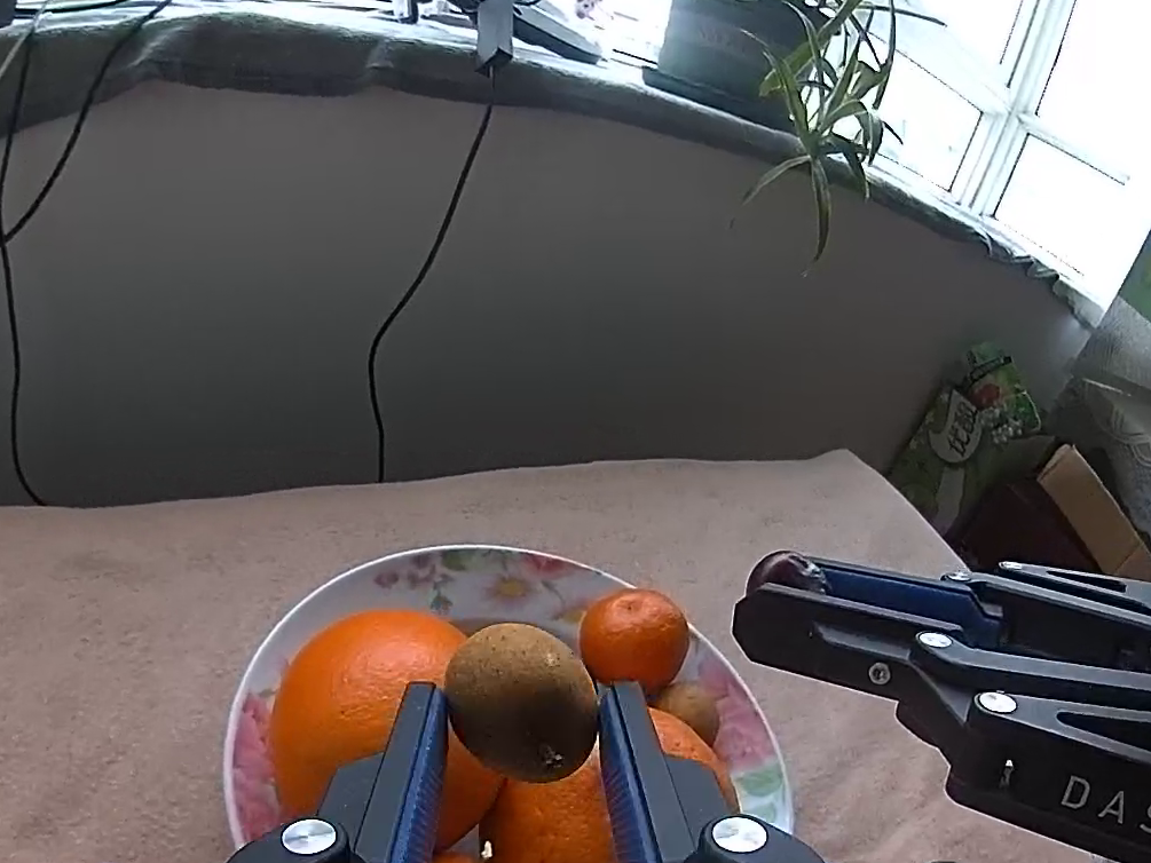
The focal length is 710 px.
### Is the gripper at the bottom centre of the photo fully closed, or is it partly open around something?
Partly open, around a brown fruit.

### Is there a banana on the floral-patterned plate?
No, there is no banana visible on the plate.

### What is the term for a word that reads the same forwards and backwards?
Such a word is called a palindrome.

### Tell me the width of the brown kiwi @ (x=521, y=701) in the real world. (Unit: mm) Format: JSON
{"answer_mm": 25}

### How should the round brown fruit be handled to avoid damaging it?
Grip it gently, without squeezing hard.

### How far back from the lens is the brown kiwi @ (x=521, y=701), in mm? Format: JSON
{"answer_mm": 114}

